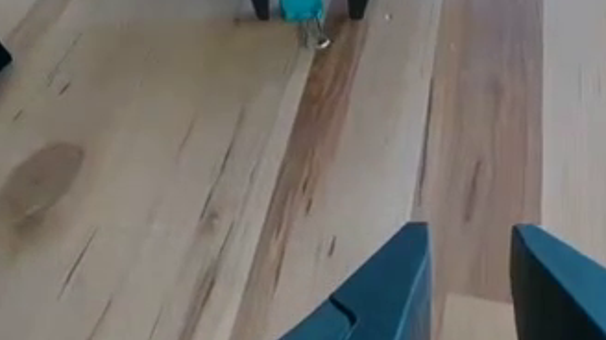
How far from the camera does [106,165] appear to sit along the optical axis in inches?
7.73

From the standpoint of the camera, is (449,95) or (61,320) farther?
(449,95)

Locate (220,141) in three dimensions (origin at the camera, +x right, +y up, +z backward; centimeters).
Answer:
(-2.5, 0.9, -20.2)

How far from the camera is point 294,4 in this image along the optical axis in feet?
0.751

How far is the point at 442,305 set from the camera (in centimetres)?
17.5

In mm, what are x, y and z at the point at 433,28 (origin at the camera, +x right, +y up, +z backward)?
(52, 56, -232)

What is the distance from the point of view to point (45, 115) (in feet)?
0.670

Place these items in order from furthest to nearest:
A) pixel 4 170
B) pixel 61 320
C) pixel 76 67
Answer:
pixel 76 67 > pixel 4 170 > pixel 61 320

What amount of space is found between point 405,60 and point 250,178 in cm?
7.5

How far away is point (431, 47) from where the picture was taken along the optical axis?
22.7 cm

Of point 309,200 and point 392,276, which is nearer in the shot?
point 392,276

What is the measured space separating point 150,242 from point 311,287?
0.155 ft

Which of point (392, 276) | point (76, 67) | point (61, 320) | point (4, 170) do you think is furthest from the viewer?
point (76, 67)

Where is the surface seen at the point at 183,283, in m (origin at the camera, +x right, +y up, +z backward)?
(-0.032, -0.031, -0.177)

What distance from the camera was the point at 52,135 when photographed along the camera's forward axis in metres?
0.201

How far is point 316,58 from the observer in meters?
0.222

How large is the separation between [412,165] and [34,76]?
0.126 m

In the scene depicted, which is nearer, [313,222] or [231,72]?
[313,222]

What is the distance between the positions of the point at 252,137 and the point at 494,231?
85 mm

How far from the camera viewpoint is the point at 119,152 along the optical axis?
19.9cm

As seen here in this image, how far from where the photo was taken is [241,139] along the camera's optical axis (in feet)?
0.665

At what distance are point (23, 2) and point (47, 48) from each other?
0.024 m

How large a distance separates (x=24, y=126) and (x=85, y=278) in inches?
2.18
